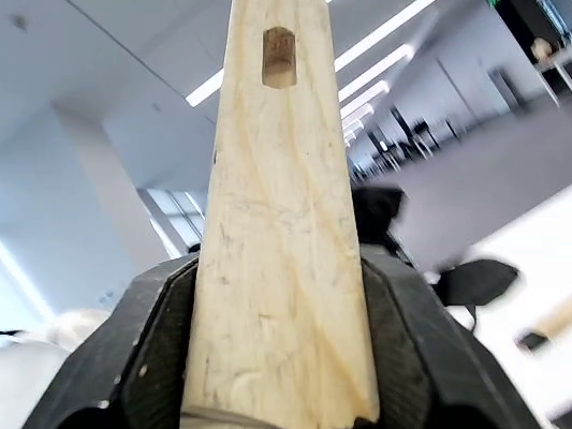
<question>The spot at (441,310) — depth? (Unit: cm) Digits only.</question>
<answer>6.2</answer>
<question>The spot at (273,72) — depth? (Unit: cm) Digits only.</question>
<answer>10.9</answer>
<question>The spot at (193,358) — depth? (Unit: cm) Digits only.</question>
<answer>6.8</answer>
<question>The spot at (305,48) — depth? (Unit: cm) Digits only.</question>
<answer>10.8</answer>
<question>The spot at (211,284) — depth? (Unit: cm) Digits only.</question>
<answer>7.4</answer>
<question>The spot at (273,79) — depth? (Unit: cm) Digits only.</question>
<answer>10.7</answer>
